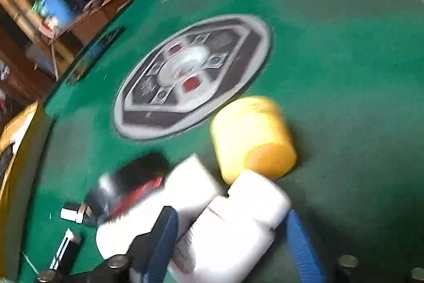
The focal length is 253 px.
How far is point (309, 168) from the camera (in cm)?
14.0
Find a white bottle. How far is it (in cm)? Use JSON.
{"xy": [230, 239], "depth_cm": 10.3}
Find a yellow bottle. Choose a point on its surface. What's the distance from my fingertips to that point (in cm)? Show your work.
Where the fingertips would meet: pixel (234, 214), depth ≈ 12.9 cm
Yellow bottle: pixel (255, 138), depth ≈ 12.1 cm
Ahead = object depth - fingertip depth = 12.1 - 12.9 = -0.8 cm
Right of the fingertips ≈ 1.0 cm
Down from the fingertips ≈ -4.0 cm
Distance = sqrt(ahead^2 + right^2 + down^2) = sqrt((-0.8)^2 + 1.0^2 + (-4.0)^2) = 4.2 cm
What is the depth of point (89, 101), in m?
0.321
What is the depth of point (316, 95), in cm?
16.8
